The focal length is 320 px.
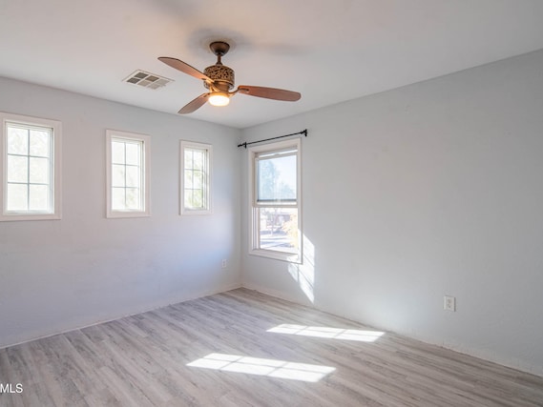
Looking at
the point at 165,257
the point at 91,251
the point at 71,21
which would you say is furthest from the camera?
the point at 165,257

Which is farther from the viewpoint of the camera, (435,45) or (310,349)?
(310,349)

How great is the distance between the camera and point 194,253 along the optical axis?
459 cm

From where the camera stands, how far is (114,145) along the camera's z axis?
3820 mm

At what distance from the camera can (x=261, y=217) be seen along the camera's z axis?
16.6 feet

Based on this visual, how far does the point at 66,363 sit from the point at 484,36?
424cm

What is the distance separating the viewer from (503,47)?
2.58m

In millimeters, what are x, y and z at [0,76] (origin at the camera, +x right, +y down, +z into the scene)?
(-2583, -1210, 2960)

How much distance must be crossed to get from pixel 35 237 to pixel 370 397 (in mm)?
3384

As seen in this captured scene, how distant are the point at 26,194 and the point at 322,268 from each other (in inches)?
135

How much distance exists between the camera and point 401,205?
344 cm

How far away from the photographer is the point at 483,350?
2.90 metres

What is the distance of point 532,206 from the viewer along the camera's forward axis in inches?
105

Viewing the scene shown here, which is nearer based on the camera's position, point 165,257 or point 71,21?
point 71,21

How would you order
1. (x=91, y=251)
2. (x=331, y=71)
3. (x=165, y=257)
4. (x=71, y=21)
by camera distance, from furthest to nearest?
(x=165, y=257) → (x=91, y=251) → (x=331, y=71) → (x=71, y=21)

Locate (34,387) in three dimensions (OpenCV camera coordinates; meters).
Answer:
(-1.78, 1.39, 2.35)

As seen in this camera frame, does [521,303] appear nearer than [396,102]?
Yes

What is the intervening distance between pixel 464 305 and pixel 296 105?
9.13 ft

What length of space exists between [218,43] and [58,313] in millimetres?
3143

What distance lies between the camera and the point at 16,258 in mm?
3059

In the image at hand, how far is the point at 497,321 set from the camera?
2.83 metres

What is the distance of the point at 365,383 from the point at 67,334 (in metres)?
2.98

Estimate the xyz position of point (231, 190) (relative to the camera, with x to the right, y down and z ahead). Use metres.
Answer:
(-0.64, -0.21, 5.10)
